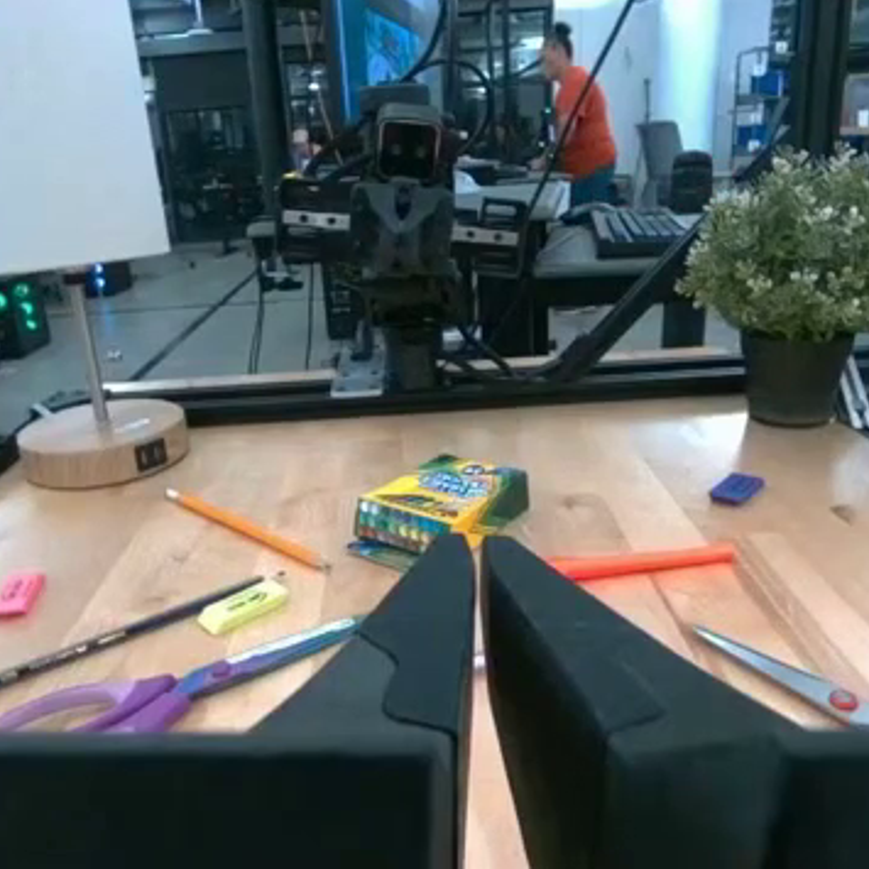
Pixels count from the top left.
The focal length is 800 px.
[request] Does moving the yellow eraser near (243,608) a short way to the left in the image take it farther from the pink eraser near (20,588)?
1: yes 2: no
[reply] 2
[request] In photo terms, if a rope tied to the purple scissors is pulled rightwards, does the purple scissors move toward the centre or away from the centre?
1: toward the centre 2: away from the centre
[reply] 1
[request] Scanning the photo from the right edge inward, does the pink eraser near (20,588) show up earlier than the yellow eraser near (243,608)?
1: yes 2: no
[reply] 2
[request] Suppose a grasp at the current spot misses the purple scissors. Seen from the camera, which side of the purple scissors did the empty grasp land on, right or left?
1: right 2: left
[reply] 1
